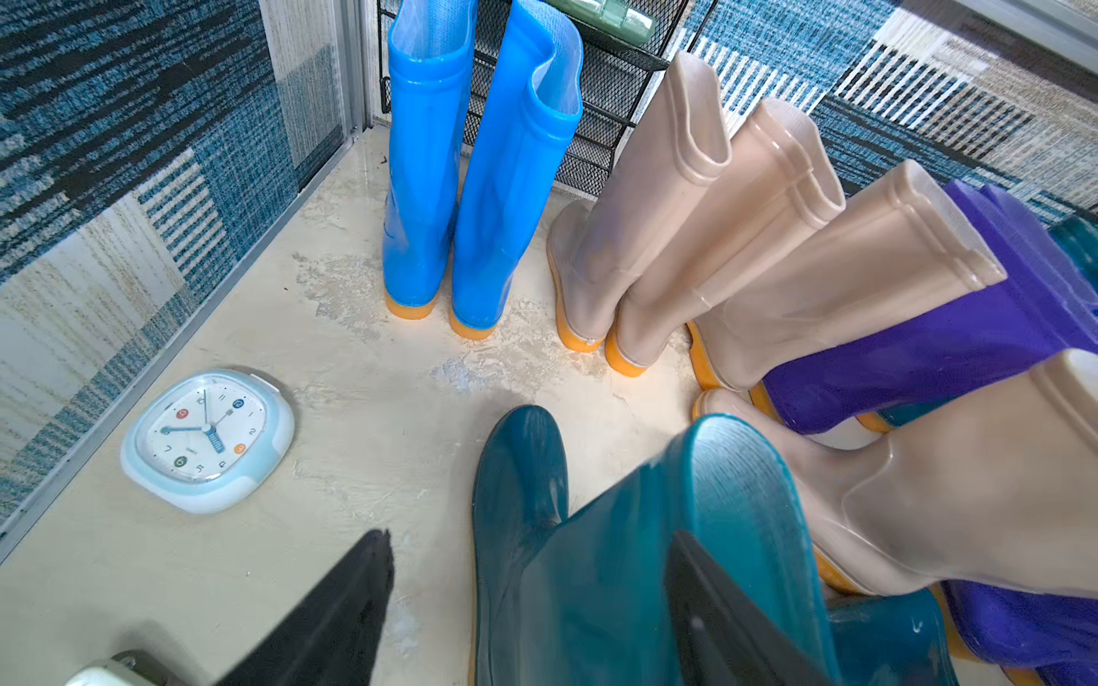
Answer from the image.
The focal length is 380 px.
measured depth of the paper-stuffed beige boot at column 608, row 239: 35.9 cm.
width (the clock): 10.0 cm.
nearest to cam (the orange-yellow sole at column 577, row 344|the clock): The clock.
